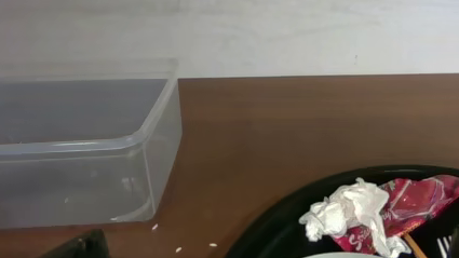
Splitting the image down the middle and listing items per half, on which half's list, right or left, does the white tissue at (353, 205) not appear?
left
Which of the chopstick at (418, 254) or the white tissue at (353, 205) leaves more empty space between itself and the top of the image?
the chopstick
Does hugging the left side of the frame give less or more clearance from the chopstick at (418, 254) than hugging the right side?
more
